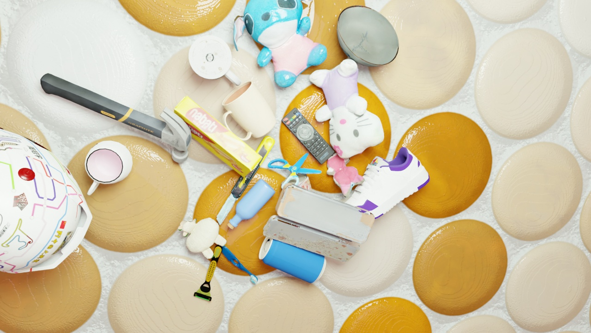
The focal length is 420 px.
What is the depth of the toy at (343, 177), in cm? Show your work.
Endpoints: (329, 158), (352, 188)
True size: about 9.1 cm
Apparent size = sqrt((352 - 329)^2 + (188 - 158)^2) = 38 px
Depth = focal length * true size / apparent size = 420 * 9.1 / 38 = 100.6 cm
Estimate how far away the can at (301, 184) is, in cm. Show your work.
Endpoints: (275, 208), (311, 186)
True size: about 9.7 cm
Apparent size = sqrt((311 - 275)^2 + (208 - 186)^2) = 42 px
Depth = focal length * true size / apparent size = 420 * 9.7 / 42 = 97.0 cm
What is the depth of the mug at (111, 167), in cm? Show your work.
Endpoints: (125, 146), (88, 195)
True size: about 12.9 cm
Apparent size = sqrt((125 - 88)^2 + (195 - 146)^2) = 61 px
Depth = focal length * true size / apparent size = 420 * 12.9 / 61 = 88.8 cm
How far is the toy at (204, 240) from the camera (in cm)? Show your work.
Endpoints: (193, 219), (211, 258)
True size: about 9.8 cm
Apparent size = sqrt((211 - 193)^2 + (258 - 219)^2) = 43 px
Depth = focal length * true size / apparent size = 420 * 9.8 / 43 = 95.7 cm
